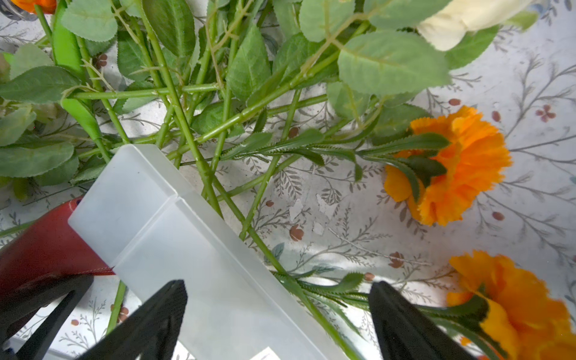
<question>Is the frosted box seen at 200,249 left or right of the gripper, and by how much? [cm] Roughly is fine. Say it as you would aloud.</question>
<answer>Left: five centimetres</answer>
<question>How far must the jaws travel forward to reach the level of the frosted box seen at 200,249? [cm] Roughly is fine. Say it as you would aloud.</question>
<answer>Three centimetres</answer>
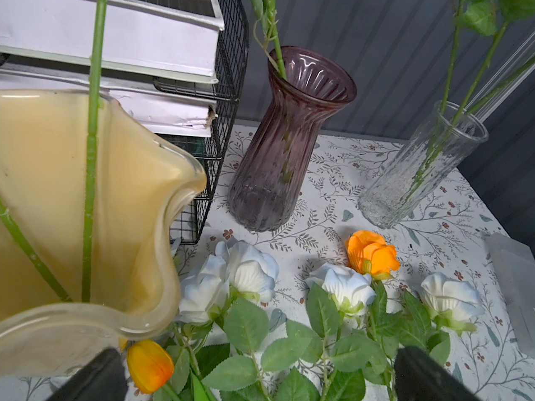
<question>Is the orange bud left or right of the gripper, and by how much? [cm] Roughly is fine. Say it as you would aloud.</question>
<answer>Left: ten centimetres</answer>
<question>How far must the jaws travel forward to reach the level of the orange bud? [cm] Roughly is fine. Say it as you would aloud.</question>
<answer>Ten centimetres</answer>
